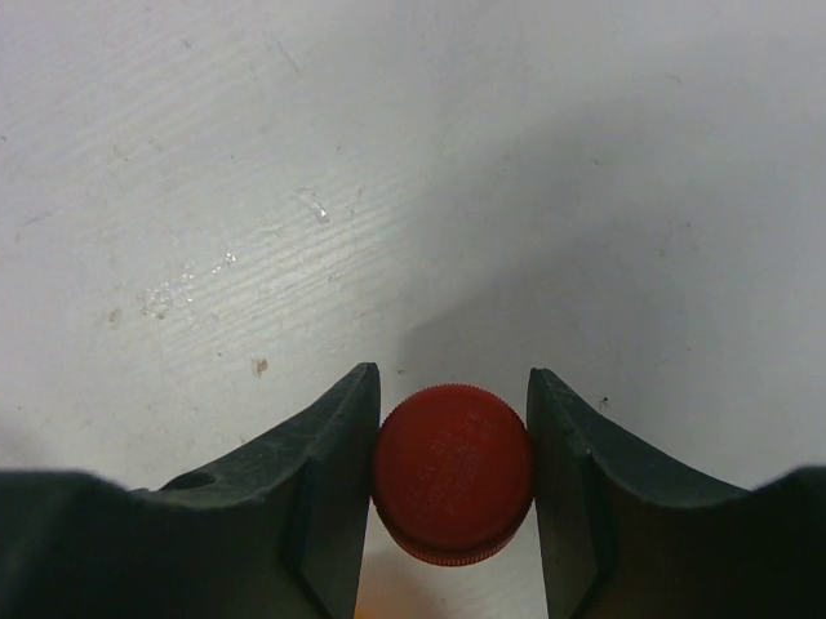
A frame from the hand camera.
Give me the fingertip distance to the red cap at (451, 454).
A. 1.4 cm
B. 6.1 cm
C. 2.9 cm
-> C. 2.9 cm
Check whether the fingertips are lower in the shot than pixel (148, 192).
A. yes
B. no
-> A. yes
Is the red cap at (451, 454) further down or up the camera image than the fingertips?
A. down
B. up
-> A. down
